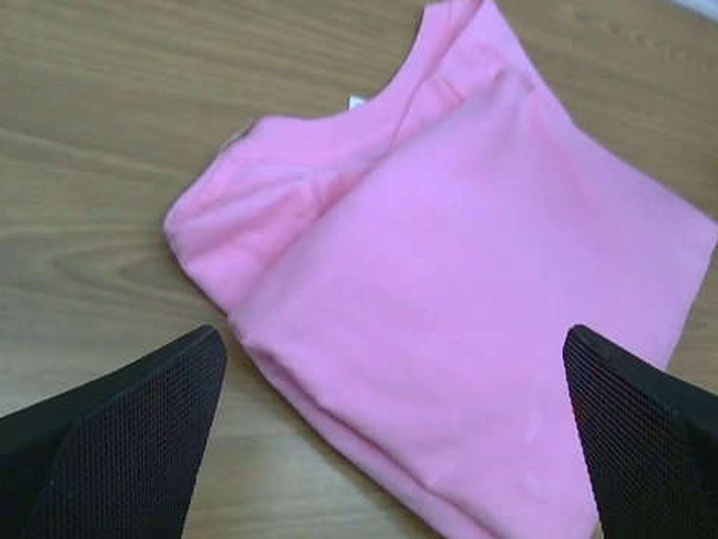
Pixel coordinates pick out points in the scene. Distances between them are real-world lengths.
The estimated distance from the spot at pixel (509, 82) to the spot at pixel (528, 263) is 108 mm.
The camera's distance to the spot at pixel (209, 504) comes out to 236 mm.
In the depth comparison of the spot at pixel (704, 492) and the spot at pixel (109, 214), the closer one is the spot at pixel (704, 492).
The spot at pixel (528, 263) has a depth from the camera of 306 mm.
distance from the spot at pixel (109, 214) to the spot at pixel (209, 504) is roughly 124 mm
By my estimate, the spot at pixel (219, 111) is 295 mm from the camera.
